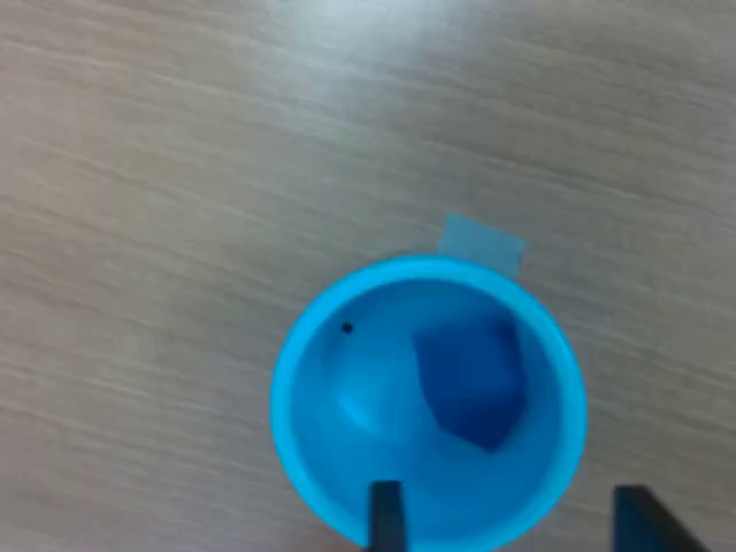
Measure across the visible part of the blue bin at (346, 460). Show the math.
Real size ≈ 9.9 cm
Edges: (270, 403), (585, 403)
Size in pixels = 585 - 270 = 315 px
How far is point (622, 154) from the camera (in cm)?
27.4
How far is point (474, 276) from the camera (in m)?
0.216
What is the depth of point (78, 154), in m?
0.292
